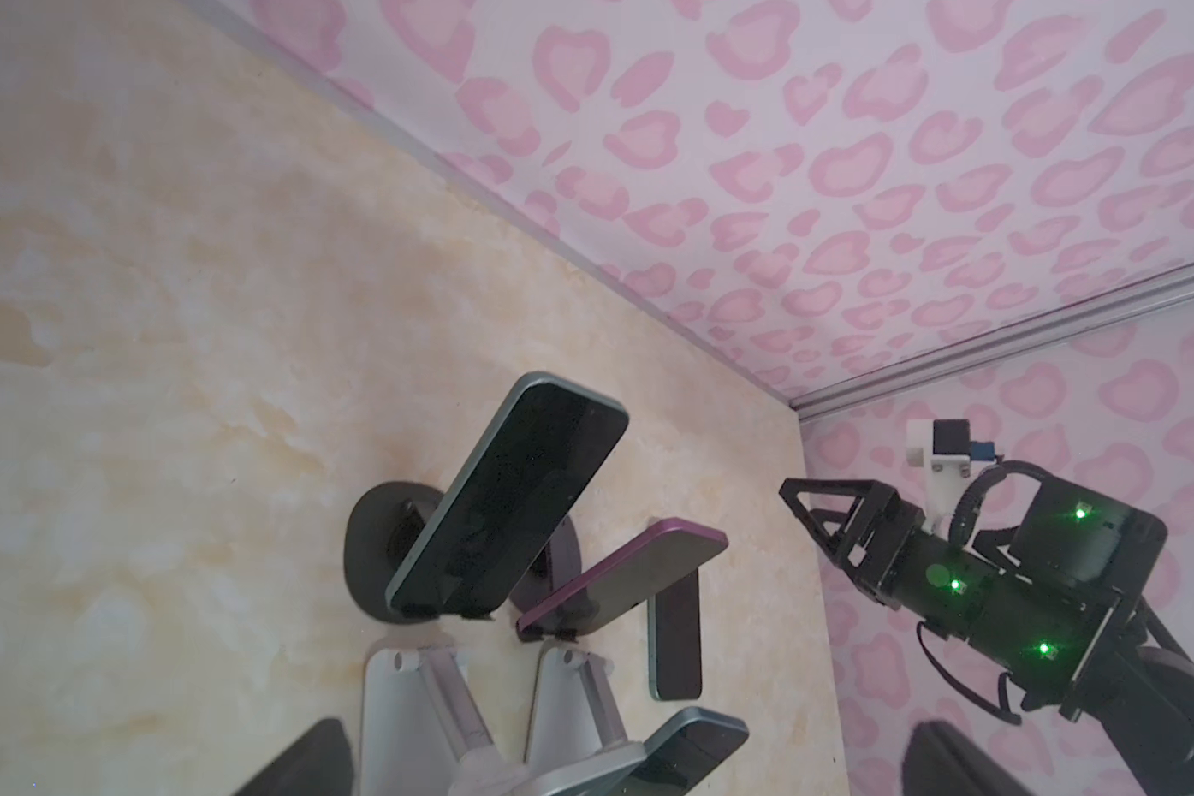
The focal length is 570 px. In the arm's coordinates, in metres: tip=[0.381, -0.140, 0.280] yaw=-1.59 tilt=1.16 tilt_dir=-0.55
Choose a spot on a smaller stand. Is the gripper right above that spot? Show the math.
Smaller stand: pixel (389, 519)
Going straight down, the gripper lands at: (151, 736)
Gap right in the image ~ 0.088 m
Gap up in the image ~ 0.111 m
Image right, in the arm's axes = (cos(yaw), sin(yaw)) = (cos(-1.59), sin(-1.59)) = (-0.019, -1.000)
Image up, in the arm's axes = (-sin(yaw), cos(yaw)) = (1.000, -0.019)
Move = gap right * image right + gap up * image up = 0.088 * (-0.019, -1.000) + 0.111 * (1.000, -0.019) = (0.109, -0.090) m
New position = tip + move = (0.381, -0.140) + (0.109, -0.090) = (0.490, -0.230) m
Distance to move = sqrt(0.109**2 + (-0.090)**2) = 0.141 m
Lined up (within 0.02 m)? 0.141 >= 0.02, so no
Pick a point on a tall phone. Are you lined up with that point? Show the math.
Tall phone: pixel (555, 430)
Going straight down, the gripper lands at: (151, 736)
Gap right in the image ~ 0.089 m
Gap up in the image ~ 0.123 m
Image right, in the arm's axes = (cos(yaw), sin(yaw)) = (cos(-1.59), sin(-1.59)) = (-0.019, -1.000)
Image up, in the arm's axes = (-sin(yaw), cos(yaw)) = (1.000, -0.019)
Move = gap right * image right + gap up * image up = 0.089 * (-0.019, -1.000) + 0.123 * (1.000, -0.019) = (0.121, -0.091) m
New position = tip + move = (0.381, -0.140) + (0.121, -0.091) = (0.502, -0.231) m
Distance to move = sqrt(0.121**2 + (-0.091)**2) = 0.151 m
Lined up (within 0.02 m)? 0.151 >= 0.02, so no
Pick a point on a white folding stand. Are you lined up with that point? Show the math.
White folding stand: pixel (429, 787)
Going straight down, the gripper lands at: (151, 736)
Gap right in the image ~ 0.141 m
Gap up in the image ~ -0.027 m
Image right, in the arm's axes = (cos(yaw), sin(yaw)) = (cos(-1.59), sin(-1.59)) = (-0.019, -1.000)
Image up, in the arm's axes = (-sin(yaw), cos(yaw)) = (1.000, -0.019)
Move = gap right * image right + gap up * image up = 0.141 * (-0.019, -1.000) + (-0.027) * (1.000, -0.019) = (-0.030, -0.140) m
New position = tip + move = (0.381, -0.140) + (-0.030, -0.140) = (0.351, -0.280) m
Distance to move = sqrt((-0.030)**2 + (-0.140)**2) = 0.143 m
Lined up (within 0.02 m)? 0.143 >= 0.02, so no
